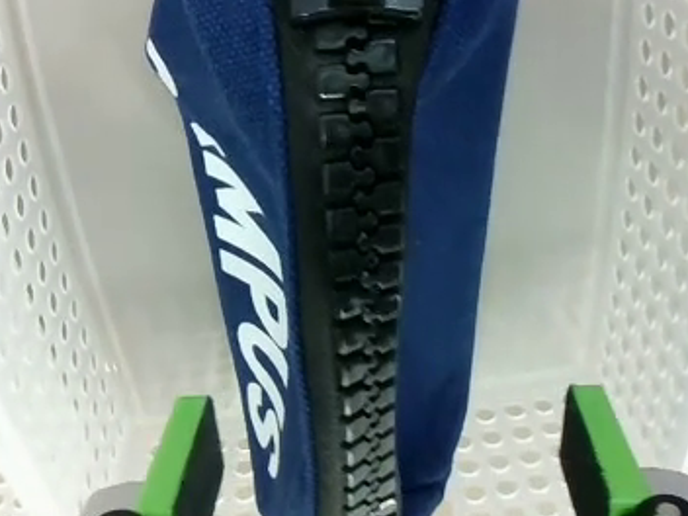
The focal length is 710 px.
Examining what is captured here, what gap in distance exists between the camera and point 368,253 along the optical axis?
0.127m

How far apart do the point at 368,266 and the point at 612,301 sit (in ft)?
0.507

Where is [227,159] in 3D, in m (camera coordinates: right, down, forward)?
(-0.025, -0.021, 0.149)

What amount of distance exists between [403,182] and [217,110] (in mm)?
41

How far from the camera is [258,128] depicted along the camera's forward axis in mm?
126

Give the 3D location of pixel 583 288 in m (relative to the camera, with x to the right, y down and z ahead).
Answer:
(0.090, 0.012, 0.257)

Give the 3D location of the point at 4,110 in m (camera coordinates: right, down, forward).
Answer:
(-0.099, -0.041, 0.188)

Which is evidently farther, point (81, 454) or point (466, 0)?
point (81, 454)

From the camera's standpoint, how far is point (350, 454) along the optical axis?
157 mm

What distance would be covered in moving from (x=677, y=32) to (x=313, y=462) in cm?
15.0

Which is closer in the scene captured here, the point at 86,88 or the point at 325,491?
the point at 325,491

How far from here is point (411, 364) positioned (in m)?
0.180

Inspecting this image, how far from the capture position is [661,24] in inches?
7.22

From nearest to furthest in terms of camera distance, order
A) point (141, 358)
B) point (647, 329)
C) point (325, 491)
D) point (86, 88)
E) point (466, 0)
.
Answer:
point (466, 0) → point (325, 491) → point (86, 88) → point (647, 329) → point (141, 358)

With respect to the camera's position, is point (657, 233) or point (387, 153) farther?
point (657, 233)

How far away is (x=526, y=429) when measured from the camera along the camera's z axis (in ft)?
0.868

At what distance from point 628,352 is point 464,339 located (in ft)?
0.267

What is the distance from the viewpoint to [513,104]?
216 mm

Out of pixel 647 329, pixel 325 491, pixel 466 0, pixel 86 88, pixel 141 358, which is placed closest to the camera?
pixel 466 0

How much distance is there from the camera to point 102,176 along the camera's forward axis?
22.0cm

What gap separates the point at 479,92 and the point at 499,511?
0.160 metres

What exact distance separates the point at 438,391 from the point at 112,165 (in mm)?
123

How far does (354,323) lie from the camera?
135 millimetres
